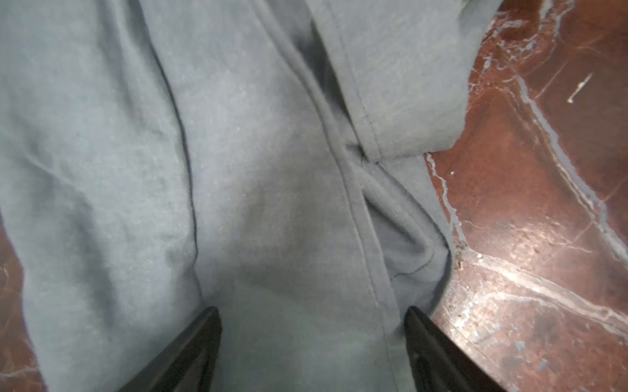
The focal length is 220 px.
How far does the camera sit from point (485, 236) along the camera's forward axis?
12.1cm

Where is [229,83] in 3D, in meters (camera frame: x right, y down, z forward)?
(-0.032, -0.040, 0.084)

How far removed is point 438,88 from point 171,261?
0.427 ft

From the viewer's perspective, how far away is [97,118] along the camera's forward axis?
0.290ft

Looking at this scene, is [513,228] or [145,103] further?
[513,228]

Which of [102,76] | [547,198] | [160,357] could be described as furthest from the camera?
[547,198]

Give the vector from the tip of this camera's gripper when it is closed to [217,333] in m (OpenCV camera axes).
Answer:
(-0.039, 0.003, -0.003)

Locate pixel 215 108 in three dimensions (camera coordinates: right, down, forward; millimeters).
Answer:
(-40, -33, 90)

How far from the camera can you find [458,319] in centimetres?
11.9

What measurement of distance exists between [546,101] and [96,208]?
22.8 centimetres

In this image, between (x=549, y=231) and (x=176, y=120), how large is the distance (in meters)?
0.186

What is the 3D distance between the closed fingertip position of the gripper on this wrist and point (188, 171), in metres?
0.082

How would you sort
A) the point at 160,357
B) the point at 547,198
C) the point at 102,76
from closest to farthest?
the point at 160,357 → the point at 102,76 → the point at 547,198

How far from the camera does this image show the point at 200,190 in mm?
100

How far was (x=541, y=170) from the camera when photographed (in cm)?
11.7

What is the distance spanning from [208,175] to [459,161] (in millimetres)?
138

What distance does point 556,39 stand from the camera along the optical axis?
0.124 metres

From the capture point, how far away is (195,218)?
4.08 inches

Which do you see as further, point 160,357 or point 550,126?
point 550,126

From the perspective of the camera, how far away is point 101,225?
0.094 meters

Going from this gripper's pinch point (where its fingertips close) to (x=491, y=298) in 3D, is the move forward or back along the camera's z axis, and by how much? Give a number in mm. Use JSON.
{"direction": "forward", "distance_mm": 22}

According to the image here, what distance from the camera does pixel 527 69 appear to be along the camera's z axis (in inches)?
4.98

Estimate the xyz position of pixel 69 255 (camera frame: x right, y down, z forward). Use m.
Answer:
(-0.097, 0.022, 0.087)

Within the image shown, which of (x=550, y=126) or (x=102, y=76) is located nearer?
(x=102, y=76)

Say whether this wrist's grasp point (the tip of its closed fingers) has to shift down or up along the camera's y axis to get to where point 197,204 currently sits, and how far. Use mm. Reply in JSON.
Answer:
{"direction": "up", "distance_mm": 47}

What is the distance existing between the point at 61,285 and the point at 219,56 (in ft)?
0.336

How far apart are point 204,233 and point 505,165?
163mm
